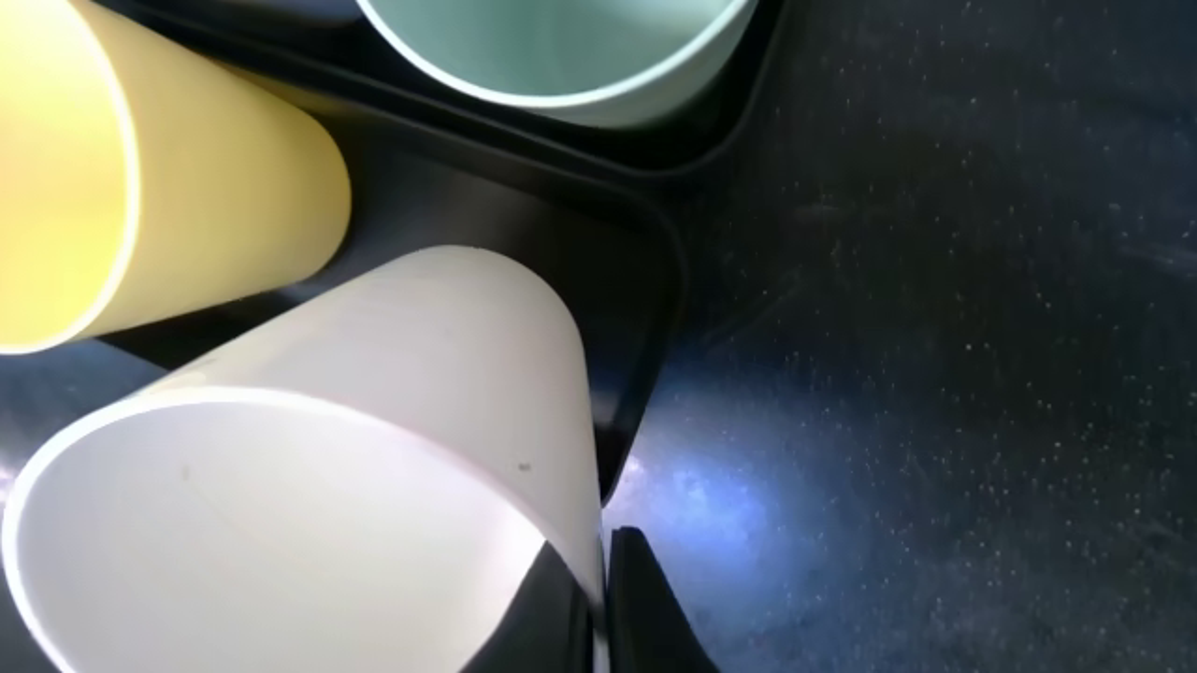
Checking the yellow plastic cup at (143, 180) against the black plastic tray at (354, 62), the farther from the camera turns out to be the black plastic tray.
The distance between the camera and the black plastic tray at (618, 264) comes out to 6.8 in.
